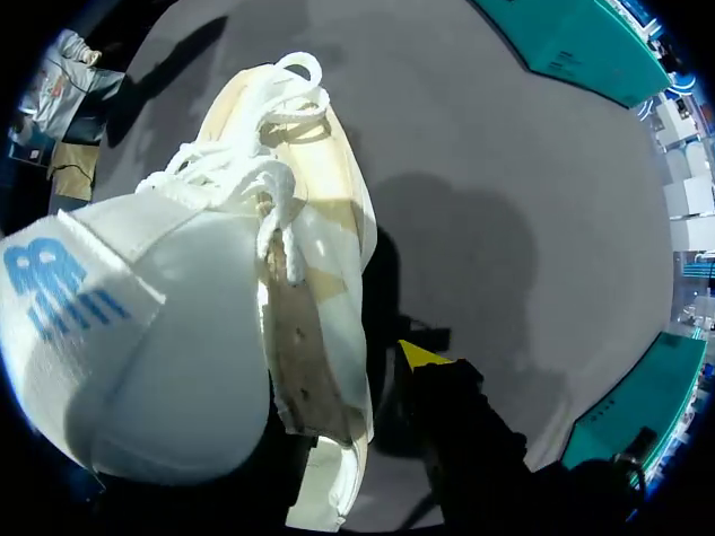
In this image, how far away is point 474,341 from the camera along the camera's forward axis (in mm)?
155

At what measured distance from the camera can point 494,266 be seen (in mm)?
152

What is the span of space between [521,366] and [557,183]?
161mm

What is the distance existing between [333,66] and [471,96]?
0.122m

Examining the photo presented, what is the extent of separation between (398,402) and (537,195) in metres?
0.197

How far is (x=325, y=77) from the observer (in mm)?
153

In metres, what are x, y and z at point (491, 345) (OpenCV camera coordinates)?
(0.101, 0.061, 0.155)

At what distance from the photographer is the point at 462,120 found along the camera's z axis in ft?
0.487

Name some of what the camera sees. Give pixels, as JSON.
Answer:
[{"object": "blue logo", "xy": [46, 271]}, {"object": "loose white laces", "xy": [263, 183]}]

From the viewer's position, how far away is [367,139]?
0.506 feet

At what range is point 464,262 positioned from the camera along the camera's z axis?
15.4 cm

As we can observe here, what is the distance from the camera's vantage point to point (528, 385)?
0.153m

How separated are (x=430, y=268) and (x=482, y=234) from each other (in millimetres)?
46

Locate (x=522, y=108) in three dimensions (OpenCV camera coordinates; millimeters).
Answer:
(150, -144, 143)

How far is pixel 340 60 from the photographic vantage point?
0.152 metres
